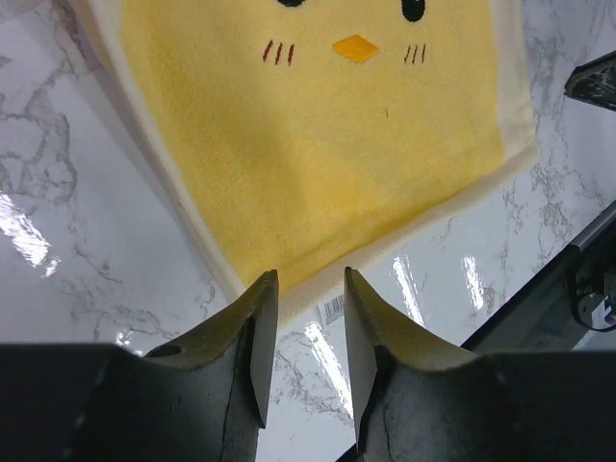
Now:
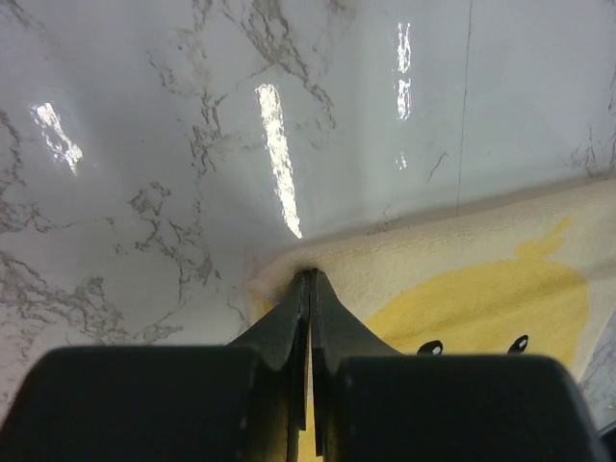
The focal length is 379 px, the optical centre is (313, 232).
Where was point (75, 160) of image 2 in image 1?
out of view
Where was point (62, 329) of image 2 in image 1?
out of view
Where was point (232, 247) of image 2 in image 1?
out of view
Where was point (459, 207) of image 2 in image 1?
out of view
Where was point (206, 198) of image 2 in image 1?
out of view
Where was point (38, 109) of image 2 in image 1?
out of view
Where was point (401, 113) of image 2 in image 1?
out of view
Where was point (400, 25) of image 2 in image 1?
out of view
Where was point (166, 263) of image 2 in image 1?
out of view
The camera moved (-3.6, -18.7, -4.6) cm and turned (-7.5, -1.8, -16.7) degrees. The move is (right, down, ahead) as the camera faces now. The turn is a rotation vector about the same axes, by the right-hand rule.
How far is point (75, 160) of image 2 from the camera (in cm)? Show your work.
Match in image 1: out of view, so can't triangulate
Depth by eye ≈ 10.4 cm
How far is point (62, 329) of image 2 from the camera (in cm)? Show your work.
Match in image 1: out of view, so can't triangulate
Depth by eye ≈ 12.5 cm
